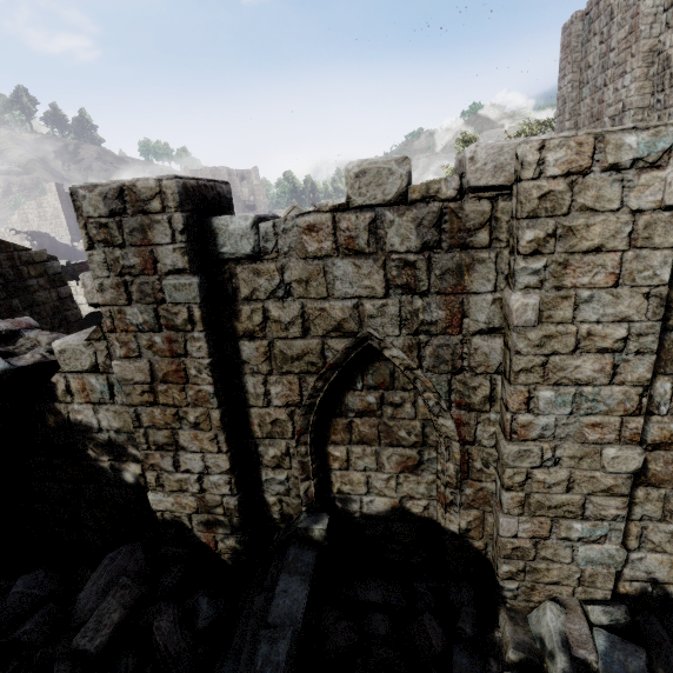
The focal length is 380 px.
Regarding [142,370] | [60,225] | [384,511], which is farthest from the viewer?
[60,225]

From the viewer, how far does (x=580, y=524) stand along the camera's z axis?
4304 millimetres

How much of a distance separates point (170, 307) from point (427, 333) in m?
2.96

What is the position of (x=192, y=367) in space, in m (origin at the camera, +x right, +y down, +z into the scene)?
(-1.73, 0.37, 4.53)

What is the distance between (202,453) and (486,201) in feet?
14.7

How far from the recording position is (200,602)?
16.5 ft

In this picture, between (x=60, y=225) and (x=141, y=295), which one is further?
(x=60, y=225)

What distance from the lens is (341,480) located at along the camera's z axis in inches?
215

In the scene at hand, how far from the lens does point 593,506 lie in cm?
420

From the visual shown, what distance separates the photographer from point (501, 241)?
12.5 ft

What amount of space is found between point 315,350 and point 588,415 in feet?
9.83

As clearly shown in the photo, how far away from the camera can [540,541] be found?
14.7ft

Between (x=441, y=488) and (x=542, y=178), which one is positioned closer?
(x=542, y=178)

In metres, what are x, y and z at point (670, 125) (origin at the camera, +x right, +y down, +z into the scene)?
(2.69, -1.71, 2.99)

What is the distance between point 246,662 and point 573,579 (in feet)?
12.7

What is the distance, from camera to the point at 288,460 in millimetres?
5172

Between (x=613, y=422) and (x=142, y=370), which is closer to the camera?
(x=613, y=422)

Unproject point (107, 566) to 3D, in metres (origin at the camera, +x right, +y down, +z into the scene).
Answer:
(-3.33, 3.33, 5.56)

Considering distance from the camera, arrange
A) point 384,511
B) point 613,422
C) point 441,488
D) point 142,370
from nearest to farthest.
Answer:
point 613,422 → point 142,370 → point 441,488 → point 384,511

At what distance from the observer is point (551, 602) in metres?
4.50

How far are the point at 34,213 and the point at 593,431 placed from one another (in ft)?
193

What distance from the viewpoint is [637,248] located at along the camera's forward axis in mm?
3316

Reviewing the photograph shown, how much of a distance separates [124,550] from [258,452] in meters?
2.74
